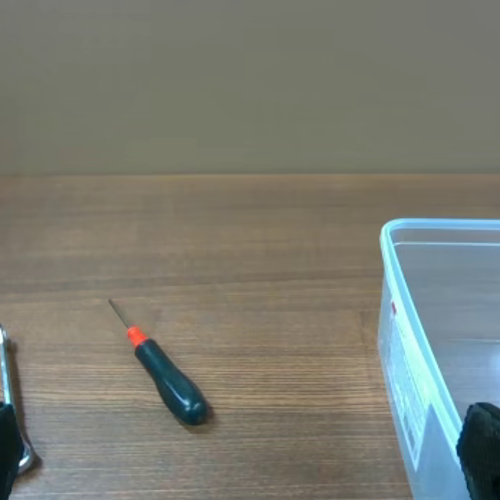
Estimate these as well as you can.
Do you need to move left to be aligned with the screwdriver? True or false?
true

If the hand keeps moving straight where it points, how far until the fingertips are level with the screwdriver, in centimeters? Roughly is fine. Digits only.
16

